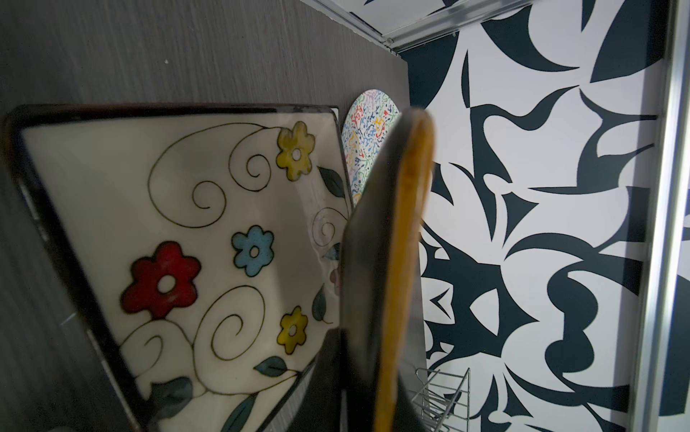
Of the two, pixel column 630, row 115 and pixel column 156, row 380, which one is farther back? Pixel column 630, row 115
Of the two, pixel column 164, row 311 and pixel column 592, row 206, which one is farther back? Pixel column 592, row 206
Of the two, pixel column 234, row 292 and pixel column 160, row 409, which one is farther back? Pixel column 234, row 292
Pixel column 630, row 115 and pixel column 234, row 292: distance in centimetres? About 61cm
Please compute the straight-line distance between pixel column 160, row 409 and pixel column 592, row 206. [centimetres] About 63cm
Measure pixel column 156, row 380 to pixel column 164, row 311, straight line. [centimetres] About 3cm
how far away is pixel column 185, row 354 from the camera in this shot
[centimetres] About 14cm
